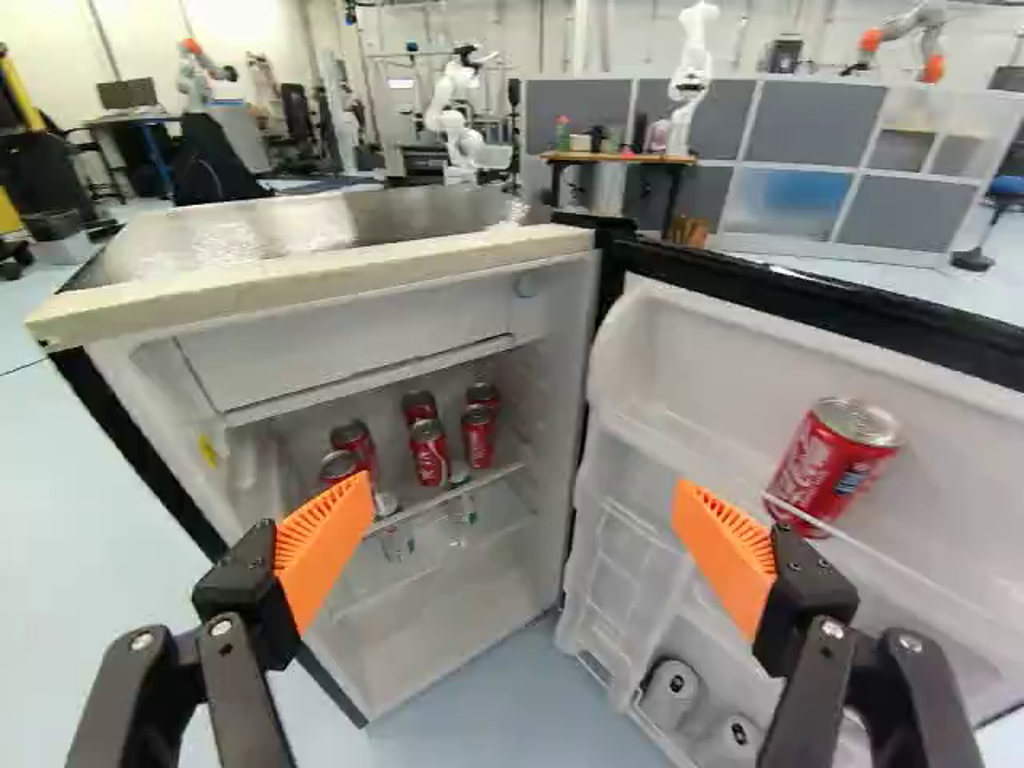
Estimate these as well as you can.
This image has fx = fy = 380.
Input: What's the biggest dimension of the red can at pixel column 844, row 440?
Output: ~3.6 inches.
Input: Can you see whether the red can at pixel column 844, row 440 or the drink can at pixel column 477, row 420 is farther from the camera?
Output: The drink can.
Input: Checking: how far is the fridge from my camera right now?
Output: ~16.2 inches.
